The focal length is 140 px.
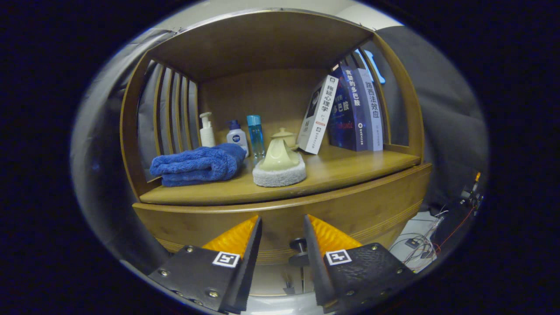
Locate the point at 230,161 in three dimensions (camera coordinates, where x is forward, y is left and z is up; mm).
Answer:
(215, 83, 4)

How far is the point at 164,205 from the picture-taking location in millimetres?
151

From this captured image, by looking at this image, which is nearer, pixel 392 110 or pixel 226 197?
pixel 226 197

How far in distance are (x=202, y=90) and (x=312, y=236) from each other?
23.97 inches

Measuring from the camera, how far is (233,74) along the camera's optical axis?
417 millimetres

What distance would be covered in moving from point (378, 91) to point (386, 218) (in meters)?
0.32

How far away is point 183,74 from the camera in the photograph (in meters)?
0.29

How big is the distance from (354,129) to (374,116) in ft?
0.22

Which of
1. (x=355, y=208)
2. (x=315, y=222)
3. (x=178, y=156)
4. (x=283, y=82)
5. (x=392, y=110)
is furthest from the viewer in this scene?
(x=392, y=110)

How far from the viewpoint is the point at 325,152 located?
36.7 cm

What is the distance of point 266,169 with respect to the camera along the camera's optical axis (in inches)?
6.99

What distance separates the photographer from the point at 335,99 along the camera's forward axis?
0.35 metres

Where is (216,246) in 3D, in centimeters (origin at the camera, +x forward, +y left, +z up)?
(7.9, 4.9, -7.0)

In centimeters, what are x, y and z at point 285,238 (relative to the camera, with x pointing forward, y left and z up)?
(14.6, -0.2, -10.0)

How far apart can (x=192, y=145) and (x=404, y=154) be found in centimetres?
56.6

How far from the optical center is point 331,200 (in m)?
0.14

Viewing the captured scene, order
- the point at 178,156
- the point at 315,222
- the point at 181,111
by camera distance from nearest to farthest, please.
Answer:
the point at 315,222
the point at 178,156
the point at 181,111

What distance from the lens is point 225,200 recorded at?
157mm

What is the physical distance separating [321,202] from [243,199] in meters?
0.09

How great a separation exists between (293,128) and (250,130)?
0.16 m

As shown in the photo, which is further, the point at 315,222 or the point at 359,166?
the point at 359,166

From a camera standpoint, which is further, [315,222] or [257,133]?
[257,133]

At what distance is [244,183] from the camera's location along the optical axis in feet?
0.65
